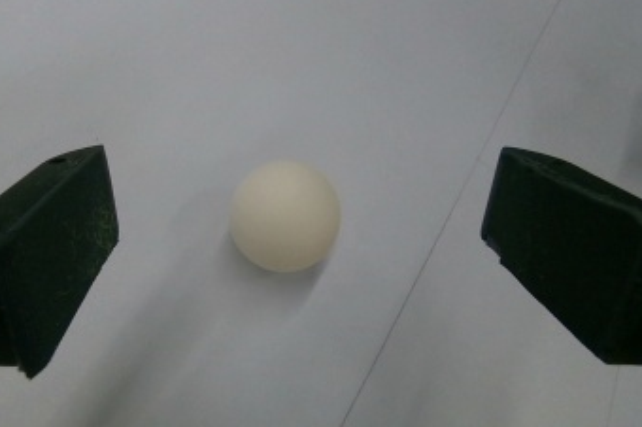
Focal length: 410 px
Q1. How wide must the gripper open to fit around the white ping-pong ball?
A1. Around 1.5 inches

